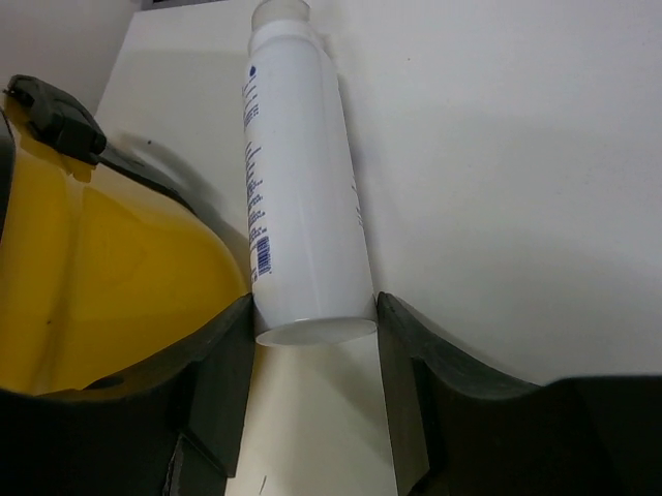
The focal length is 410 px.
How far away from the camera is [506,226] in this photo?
0.13m

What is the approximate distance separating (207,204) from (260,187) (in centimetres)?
12.0

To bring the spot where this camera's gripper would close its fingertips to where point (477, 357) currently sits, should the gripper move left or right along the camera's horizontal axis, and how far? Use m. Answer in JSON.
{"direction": "right", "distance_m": 0.051}

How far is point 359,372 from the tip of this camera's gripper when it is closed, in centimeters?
3.2

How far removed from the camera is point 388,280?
6.14 inches

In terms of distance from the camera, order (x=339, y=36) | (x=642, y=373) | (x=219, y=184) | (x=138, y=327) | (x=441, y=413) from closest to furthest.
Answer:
(x=441, y=413) < (x=642, y=373) < (x=138, y=327) < (x=339, y=36) < (x=219, y=184)

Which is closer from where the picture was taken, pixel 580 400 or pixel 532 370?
pixel 580 400

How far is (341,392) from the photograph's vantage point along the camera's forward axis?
159mm

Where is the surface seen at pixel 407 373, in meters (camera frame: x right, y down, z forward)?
(0.016, 0.027, 0.090)

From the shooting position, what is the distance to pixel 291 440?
170mm

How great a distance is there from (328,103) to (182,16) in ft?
0.90

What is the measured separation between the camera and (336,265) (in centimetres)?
13.3

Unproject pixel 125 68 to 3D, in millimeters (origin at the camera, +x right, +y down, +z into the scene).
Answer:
(-221, -195, 432)

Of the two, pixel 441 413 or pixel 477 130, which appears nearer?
pixel 441 413

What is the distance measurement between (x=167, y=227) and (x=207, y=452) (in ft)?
0.32

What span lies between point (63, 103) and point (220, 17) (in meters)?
0.16

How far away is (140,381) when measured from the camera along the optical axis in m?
0.07

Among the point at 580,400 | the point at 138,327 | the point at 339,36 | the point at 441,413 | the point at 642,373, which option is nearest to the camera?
the point at 580,400

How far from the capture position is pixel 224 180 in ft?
0.82

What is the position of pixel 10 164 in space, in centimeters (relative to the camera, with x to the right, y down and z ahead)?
(-9.4, -2.5, 11.7)

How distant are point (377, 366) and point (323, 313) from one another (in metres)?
0.04

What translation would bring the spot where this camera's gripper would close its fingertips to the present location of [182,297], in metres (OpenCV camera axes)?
(-0.050, -0.002, 0.001)

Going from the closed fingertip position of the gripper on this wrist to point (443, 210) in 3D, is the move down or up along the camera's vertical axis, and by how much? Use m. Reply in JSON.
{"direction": "up", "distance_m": 0.034}

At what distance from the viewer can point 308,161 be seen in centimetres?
14.8

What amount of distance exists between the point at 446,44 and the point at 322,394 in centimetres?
14.9

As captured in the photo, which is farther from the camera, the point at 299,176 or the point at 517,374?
the point at 299,176

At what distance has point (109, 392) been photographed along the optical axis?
0.216 ft
